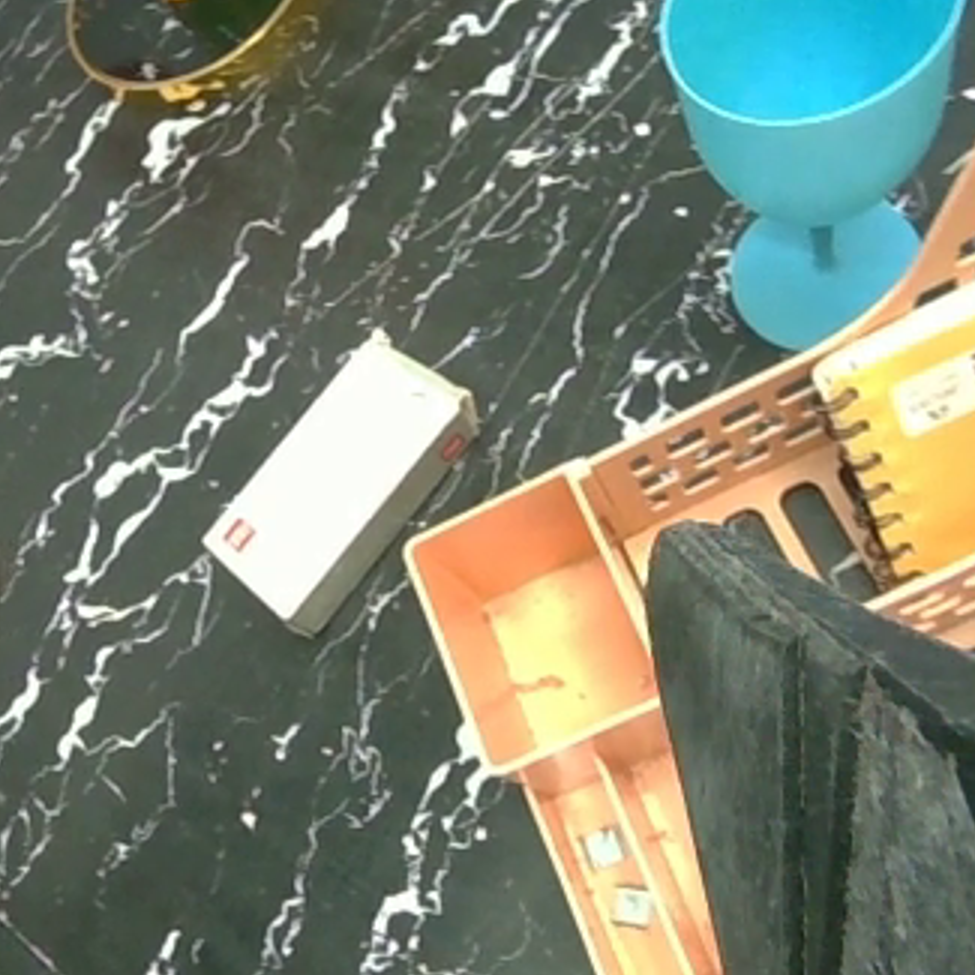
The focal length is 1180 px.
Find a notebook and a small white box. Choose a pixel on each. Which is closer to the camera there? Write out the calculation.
Notebook: at (967, 415), depth ≈ 37.7 cm
Small white box: at (388, 427), depth ≈ 48.6 cm
Comparison: 37.7 < 48.6
Answer: notebook
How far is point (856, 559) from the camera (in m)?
0.43
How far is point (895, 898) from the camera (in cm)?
8.5
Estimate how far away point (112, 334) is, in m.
0.61
